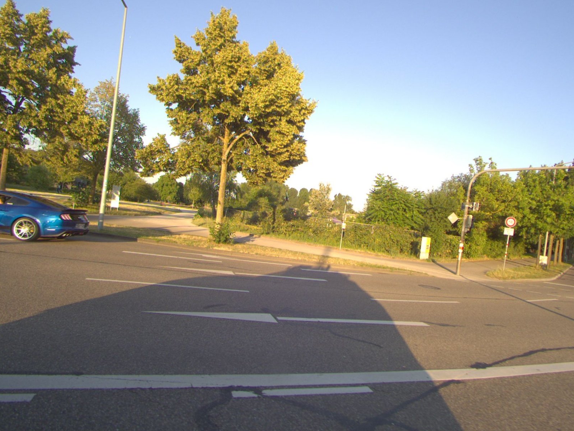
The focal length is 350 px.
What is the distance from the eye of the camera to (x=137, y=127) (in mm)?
26069

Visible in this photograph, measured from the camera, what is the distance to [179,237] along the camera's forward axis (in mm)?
17303

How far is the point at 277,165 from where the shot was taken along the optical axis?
1603cm

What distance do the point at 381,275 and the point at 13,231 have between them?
1247cm

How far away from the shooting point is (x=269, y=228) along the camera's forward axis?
94.4ft

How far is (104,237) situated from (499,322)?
557 inches

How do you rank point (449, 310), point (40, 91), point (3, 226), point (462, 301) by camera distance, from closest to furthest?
point (449, 310) → point (462, 301) → point (3, 226) → point (40, 91)

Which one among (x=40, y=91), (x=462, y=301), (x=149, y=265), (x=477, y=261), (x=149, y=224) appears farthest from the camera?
(x=477, y=261)

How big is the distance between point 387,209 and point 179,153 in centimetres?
1698

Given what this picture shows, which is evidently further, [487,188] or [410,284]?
[487,188]

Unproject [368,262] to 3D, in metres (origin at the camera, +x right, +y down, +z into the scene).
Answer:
(4.21, 2.34, 17.99)

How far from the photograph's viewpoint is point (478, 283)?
621 inches

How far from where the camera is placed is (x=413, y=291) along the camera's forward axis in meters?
10.7

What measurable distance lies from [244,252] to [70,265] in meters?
7.56

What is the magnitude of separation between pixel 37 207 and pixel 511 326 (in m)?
13.0

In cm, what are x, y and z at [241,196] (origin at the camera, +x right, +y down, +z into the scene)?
(-620, -252, 4935)

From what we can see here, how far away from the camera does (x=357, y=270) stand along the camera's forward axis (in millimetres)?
15009

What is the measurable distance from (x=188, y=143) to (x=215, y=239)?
4508 millimetres

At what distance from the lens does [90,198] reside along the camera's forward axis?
86.0 feet

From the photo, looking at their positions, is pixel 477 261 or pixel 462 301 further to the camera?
pixel 477 261

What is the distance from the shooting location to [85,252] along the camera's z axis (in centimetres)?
1017

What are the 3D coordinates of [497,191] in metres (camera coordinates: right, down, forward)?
(16.71, -1.86, 27.11)
